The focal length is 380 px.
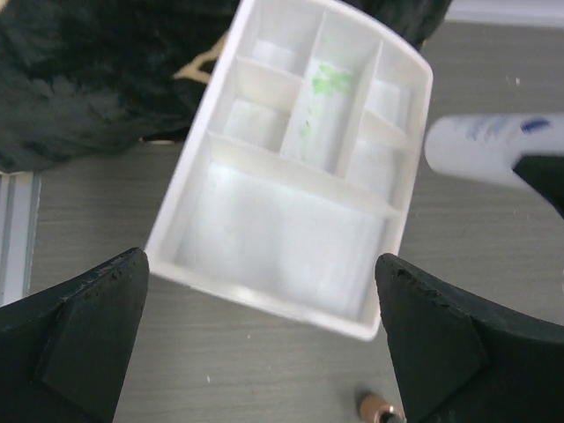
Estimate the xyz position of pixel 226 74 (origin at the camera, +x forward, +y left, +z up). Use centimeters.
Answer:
(26.2, 3.9, 9.5)

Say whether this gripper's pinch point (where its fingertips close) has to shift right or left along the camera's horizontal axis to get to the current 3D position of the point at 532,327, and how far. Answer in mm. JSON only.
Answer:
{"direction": "right", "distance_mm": 60}

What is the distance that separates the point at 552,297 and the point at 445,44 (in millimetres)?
416

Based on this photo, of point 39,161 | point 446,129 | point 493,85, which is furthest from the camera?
point 493,85

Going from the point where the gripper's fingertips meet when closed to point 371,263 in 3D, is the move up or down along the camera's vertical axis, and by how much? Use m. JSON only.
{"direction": "down", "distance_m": 0.023}

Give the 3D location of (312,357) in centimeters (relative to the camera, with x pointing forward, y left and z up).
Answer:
(48.3, -3.8, -18.5)

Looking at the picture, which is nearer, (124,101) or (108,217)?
(124,101)

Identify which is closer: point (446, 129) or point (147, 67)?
point (446, 129)

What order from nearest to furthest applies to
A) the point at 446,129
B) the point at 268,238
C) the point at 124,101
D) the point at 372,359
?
1. the point at 446,129
2. the point at 268,238
3. the point at 124,101
4. the point at 372,359

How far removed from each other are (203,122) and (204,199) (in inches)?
2.77

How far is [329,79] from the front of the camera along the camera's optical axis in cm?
34.2

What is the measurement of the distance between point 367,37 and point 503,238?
0.40m

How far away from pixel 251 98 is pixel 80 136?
0.705ft

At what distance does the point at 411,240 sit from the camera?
53.9 centimetres

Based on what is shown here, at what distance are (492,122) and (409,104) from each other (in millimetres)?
112

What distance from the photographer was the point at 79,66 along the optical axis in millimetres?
339

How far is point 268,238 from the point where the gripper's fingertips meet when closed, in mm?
152

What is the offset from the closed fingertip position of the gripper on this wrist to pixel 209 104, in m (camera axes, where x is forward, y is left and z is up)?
(0.105, 0.040, 0.091)

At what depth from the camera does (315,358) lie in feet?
1.59

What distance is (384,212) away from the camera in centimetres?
30.8

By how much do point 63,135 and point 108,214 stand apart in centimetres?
11.9

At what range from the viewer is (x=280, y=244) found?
30.1 cm

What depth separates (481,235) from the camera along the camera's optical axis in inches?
21.91

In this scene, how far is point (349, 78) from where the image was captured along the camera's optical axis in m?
0.34

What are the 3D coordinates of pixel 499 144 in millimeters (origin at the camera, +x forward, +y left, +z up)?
(223, -125, 38)

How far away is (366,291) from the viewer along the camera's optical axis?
0.978ft

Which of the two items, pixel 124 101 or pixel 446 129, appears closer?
pixel 446 129
